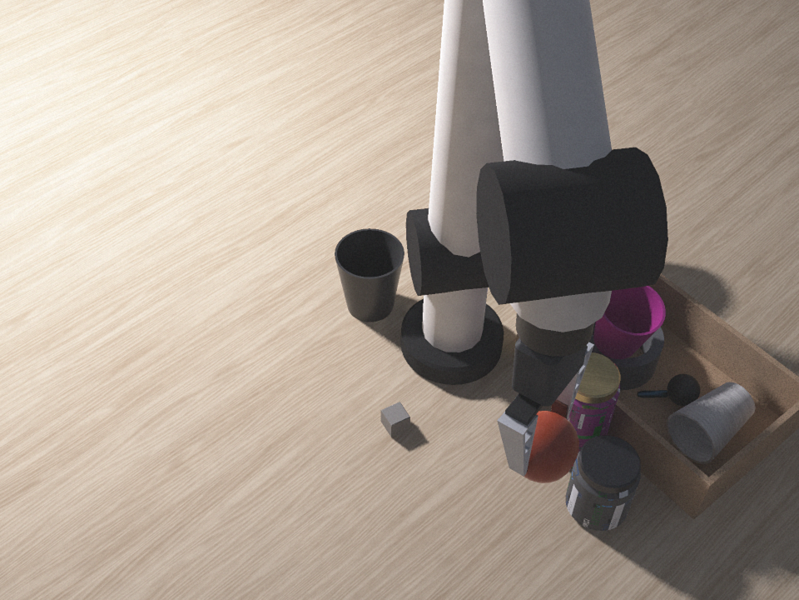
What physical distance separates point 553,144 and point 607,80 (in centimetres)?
107.1

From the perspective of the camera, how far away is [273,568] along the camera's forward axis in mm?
1101

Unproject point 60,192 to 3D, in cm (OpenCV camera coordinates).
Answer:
(-50.7, -16.1, 149.5)

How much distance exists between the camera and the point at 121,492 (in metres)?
1.161

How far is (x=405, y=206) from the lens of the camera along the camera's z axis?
1.484m

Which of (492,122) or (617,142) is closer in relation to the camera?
(492,122)

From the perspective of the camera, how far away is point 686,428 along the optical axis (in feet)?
3.971

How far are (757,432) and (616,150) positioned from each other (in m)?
0.647

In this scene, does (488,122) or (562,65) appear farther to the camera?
(488,122)

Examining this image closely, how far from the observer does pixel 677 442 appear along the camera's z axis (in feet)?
3.950

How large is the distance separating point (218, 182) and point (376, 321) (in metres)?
0.366

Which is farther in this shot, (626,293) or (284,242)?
(284,242)

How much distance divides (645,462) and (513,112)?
1.979 feet

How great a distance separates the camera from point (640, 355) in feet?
4.264

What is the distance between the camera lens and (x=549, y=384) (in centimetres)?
79.1

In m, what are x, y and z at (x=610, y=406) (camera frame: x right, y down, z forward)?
(0.232, 0.117, 1.100)

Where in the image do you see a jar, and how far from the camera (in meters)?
(603, 482), 1.067 meters

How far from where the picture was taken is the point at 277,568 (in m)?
1.101
